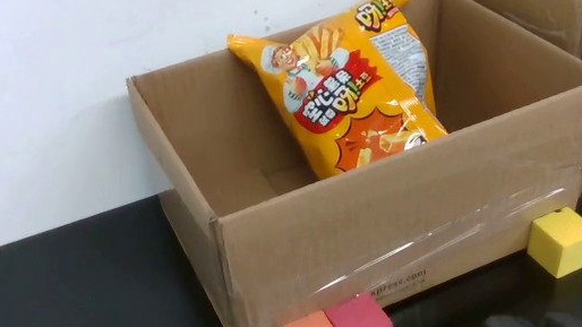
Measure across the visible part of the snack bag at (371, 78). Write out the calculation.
Physical size ~ 13.5 cm
Edge pixels: (276, 107), (428, 61)
Size in the image = sqrt((428 - 276)**2 + (107 - 61)**2) = 159 px
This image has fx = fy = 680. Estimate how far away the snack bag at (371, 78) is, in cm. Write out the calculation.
Distance from the camera = focal length * physical size / size in the image = 680 * 13.5 / 159 = 57.7 cm
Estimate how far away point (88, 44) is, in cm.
58.2
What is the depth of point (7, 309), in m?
0.590
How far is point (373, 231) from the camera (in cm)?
47.8
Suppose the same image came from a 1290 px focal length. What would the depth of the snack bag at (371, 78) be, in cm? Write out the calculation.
Distance from the camera = focal length * physical size / size in the image = 1290 * 13.5 / 159 = 109.5 cm
